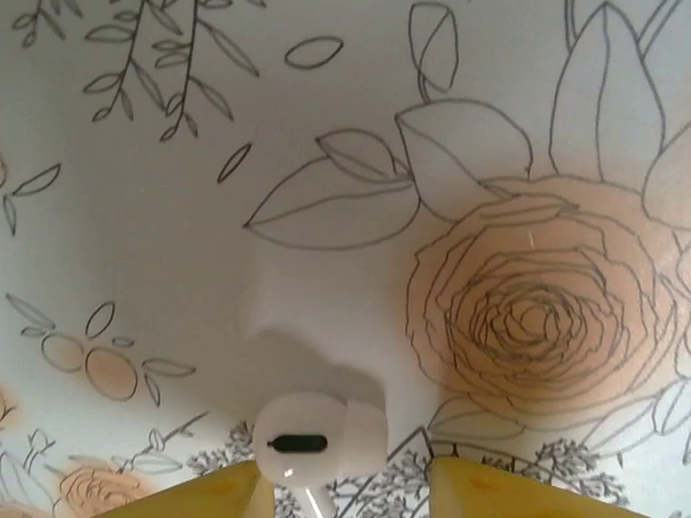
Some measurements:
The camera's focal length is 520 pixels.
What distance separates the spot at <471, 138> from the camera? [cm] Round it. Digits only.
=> 7
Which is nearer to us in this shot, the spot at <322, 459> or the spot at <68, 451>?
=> spot at <322, 459>
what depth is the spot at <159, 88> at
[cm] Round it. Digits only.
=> 7
